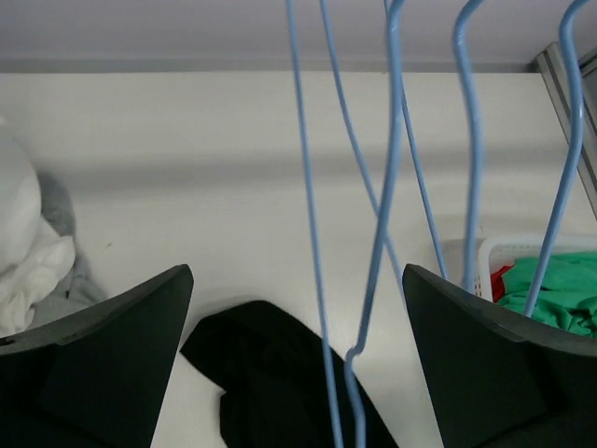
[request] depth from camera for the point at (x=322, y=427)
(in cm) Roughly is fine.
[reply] 43 cm
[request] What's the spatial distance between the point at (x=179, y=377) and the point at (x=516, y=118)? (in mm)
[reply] 696 mm
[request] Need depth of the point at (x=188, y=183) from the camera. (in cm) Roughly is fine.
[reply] 51 cm
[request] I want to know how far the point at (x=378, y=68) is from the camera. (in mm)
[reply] 632 mm
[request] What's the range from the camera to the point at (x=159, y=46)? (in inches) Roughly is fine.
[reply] 21 in
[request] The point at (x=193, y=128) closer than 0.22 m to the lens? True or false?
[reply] false
